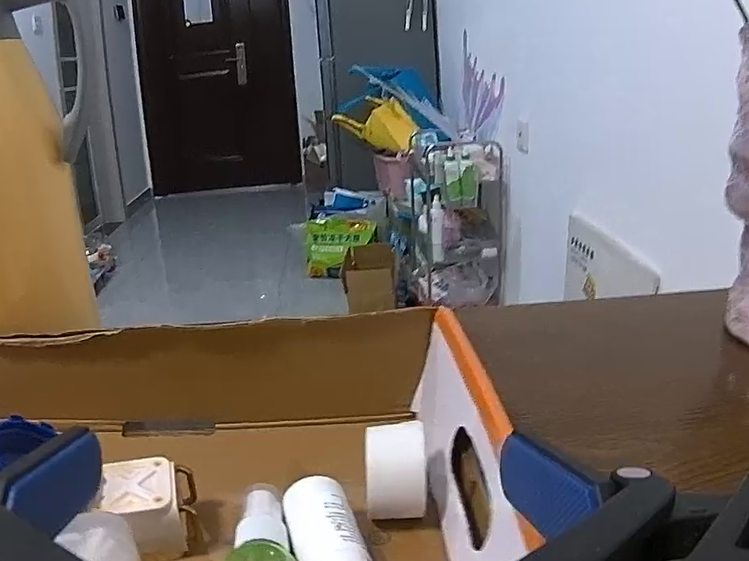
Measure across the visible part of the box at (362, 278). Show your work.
Real span ~ 17.5 cm
Opposite edges: (343, 280), (394, 275)
Span in the image = sqrt((394 - 343)**2 + (280 - 275)**2) = 51 px
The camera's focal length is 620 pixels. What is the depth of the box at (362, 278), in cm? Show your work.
Depth = focal length * real span / span in the image = 620 * 17.5 / 51 = 212.7 cm
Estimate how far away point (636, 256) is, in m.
1.031
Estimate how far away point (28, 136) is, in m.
0.366
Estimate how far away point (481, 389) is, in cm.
24.4
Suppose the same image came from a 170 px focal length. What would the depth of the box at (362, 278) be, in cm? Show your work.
Depth = focal length * real span / span in the image = 170 * 17.5 / 51 = 58.3 cm
